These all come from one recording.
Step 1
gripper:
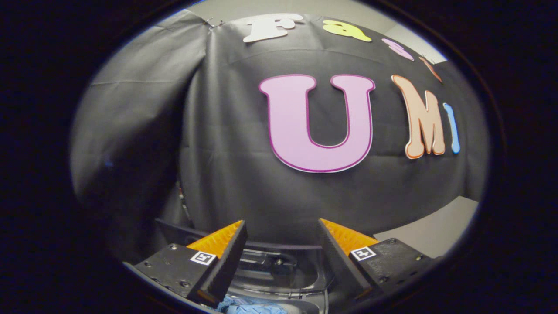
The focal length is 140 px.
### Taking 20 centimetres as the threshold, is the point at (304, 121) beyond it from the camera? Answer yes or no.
Yes.

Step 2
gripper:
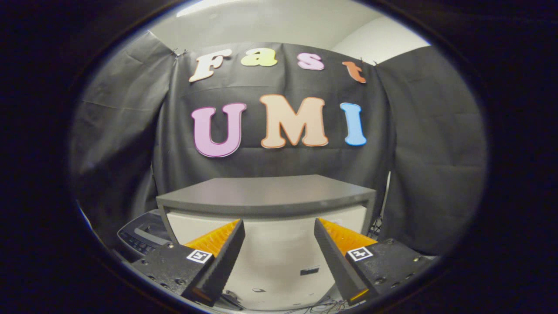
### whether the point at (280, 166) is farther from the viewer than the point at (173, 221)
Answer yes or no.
Yes.

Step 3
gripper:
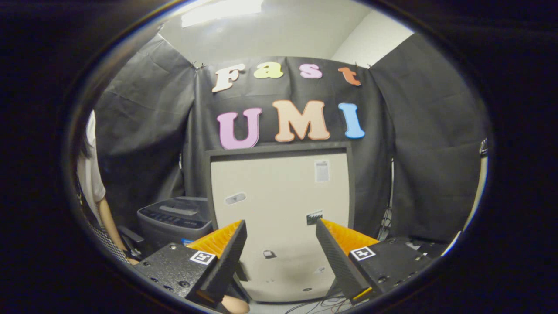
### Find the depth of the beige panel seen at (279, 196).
32.8 centimetres.

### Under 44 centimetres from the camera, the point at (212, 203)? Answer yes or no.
Yes.

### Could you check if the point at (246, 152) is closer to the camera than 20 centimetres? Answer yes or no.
No.

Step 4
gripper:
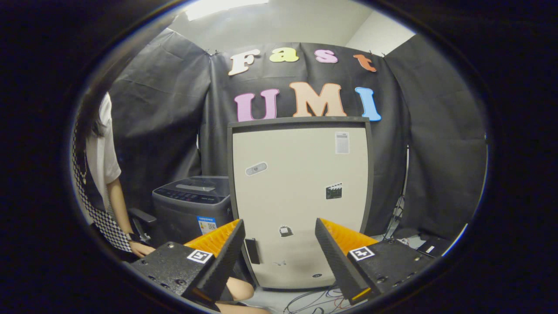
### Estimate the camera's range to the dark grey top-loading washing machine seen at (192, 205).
35.7 centimetres.

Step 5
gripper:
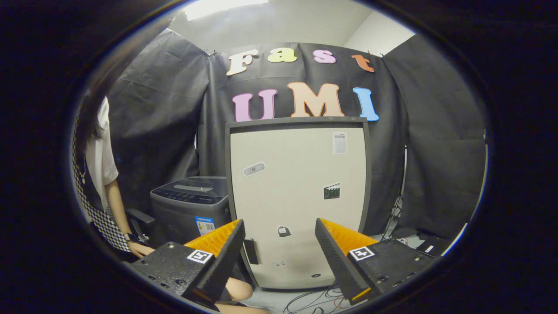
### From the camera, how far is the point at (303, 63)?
78.1 centimetres.

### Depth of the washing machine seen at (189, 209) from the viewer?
35.3 centimetres.

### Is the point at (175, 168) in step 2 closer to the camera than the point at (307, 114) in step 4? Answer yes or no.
Yes.

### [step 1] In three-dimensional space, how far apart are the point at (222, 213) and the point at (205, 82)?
46.6 centimetres.

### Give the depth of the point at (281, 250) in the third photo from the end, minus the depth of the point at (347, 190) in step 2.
8.1 centimetres.

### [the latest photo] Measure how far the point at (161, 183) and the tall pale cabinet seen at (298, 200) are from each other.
75.3 centimetres.

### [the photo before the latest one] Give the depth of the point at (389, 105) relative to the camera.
75.1 centimetres.

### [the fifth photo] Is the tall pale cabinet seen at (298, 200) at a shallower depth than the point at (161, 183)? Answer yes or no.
Yes.

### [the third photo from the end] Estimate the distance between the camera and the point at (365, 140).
85.2 centimetres.

